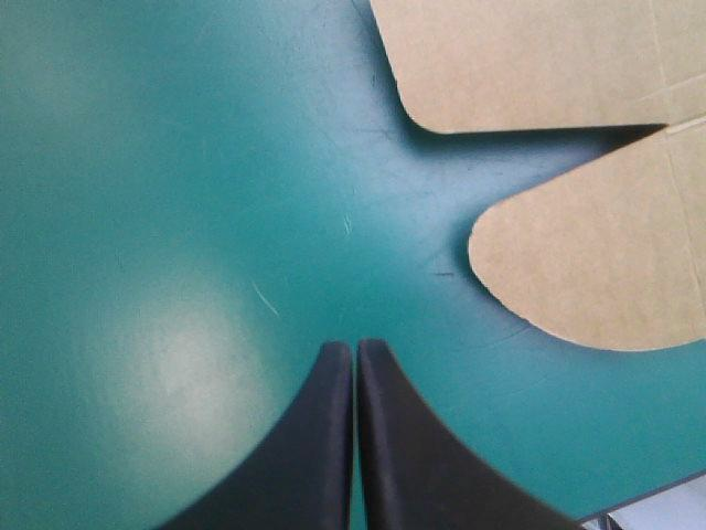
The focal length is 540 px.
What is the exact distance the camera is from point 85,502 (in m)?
0.268

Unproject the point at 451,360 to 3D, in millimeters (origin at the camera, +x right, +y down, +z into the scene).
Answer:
(48, 57, 255)

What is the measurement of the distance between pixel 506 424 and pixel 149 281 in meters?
0.183

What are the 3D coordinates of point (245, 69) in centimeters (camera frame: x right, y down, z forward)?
(-5.0, -8.2, 26.6)

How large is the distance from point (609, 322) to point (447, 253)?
75 millimetres

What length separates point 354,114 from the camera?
261 millimetres

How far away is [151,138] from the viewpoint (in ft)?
0.883

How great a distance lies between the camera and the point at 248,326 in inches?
10.37

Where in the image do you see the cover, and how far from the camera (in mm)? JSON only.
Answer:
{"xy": [596, 254], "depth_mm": 236}

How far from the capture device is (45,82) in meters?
0.274

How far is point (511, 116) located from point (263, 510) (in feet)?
0.670

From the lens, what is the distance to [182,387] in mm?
265

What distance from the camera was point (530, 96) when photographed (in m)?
0.230

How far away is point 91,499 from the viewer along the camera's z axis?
268 mm

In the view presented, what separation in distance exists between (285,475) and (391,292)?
191mm
